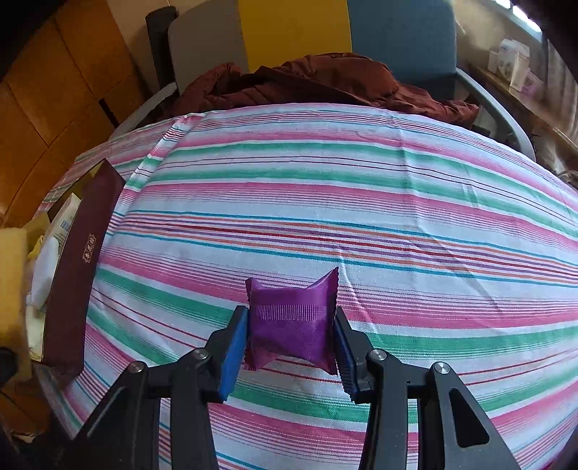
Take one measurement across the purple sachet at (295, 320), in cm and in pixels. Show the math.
Physical span ≈ 4.3 cm
Edges: (249, 320), (333, 321)
Apparent span = sqrt((333 - 249)^2 + (321 - 320)^2) = 84 px
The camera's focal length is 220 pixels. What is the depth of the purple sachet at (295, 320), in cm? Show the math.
Depth = focal length * physical span / apparent span = 220 * 4.3 / 84 = 11.3 cm
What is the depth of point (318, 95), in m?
0.293
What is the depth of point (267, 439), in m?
0.097
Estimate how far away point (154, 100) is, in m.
0.620
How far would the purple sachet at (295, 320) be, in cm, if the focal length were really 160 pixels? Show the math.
Depth = focal length * physical span / apparent span = 160 * 4.3 / 84 = 8.2 cm
